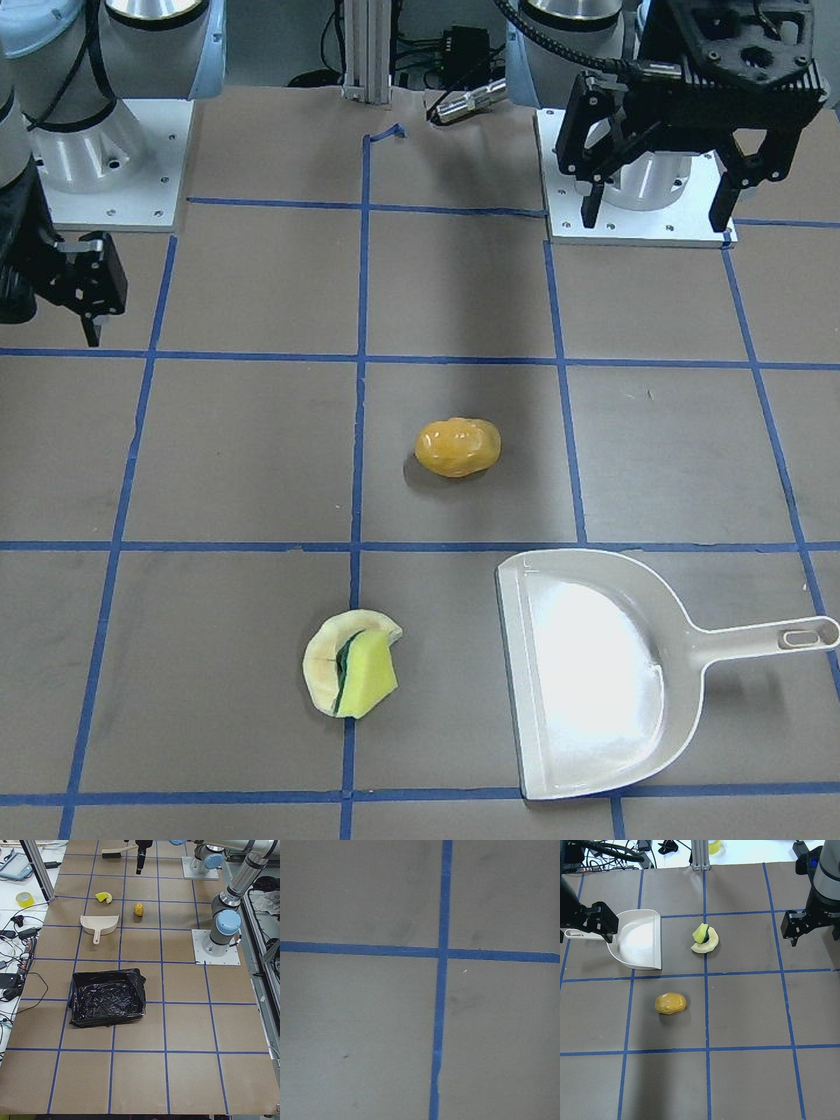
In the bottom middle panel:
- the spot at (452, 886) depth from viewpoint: 0.392 metres
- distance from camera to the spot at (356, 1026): 0.409 metres
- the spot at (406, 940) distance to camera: 0.398 metres
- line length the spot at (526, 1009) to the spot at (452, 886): 0.148 metres
